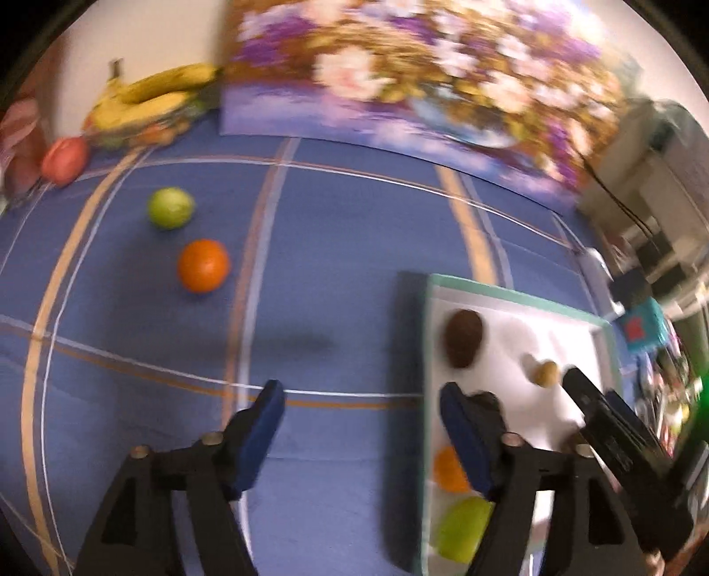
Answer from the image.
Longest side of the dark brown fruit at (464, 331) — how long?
~4.3 centimeters
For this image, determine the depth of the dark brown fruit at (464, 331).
~18.1 centimeters
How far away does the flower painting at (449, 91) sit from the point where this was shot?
~23.6 centimeters
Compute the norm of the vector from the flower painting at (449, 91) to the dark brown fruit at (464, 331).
~28.9 centimeters
